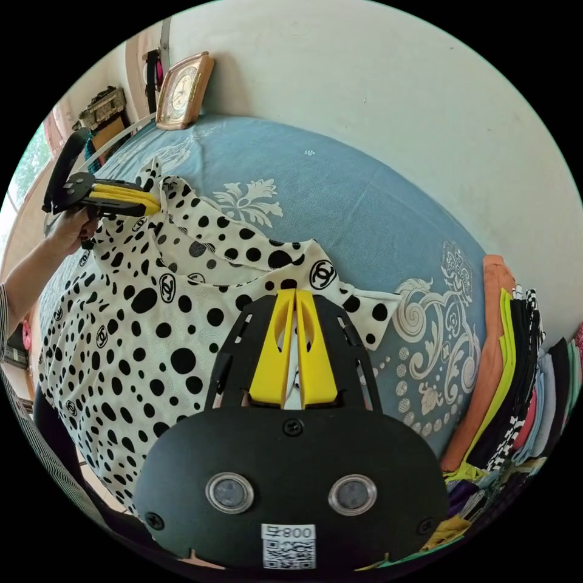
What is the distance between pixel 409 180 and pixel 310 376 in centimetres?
43.6

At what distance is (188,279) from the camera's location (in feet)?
0.545

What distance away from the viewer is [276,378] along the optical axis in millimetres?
65

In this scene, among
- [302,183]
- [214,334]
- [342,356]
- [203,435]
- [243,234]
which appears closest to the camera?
[203,435]

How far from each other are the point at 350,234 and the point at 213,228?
0.585 ft

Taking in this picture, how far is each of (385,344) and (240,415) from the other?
17.1 cm

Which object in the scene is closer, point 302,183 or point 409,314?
point 409,314

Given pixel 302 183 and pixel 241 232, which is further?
pixel 302 183

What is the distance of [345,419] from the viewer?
0.152 ft

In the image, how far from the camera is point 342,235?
0.206m

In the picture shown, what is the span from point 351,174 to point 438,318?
27.4cm

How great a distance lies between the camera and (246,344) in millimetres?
78

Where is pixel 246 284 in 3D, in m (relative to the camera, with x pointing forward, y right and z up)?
(0.171, -0.044, 0.013)

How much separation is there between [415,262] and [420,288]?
0.041 m

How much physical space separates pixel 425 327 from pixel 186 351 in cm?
27.9

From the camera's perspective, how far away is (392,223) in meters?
0.220

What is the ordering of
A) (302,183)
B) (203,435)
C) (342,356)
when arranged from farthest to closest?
(302,183)
(342,356)
(203,435)

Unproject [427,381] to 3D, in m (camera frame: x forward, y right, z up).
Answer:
(0.154, 0.169, -0.103)

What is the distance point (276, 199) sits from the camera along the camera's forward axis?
220mm

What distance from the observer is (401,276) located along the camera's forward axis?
0.637 feet

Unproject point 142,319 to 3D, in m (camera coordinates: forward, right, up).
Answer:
(0.155, -0.174, -0.025)

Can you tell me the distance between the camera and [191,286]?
6.49 inches
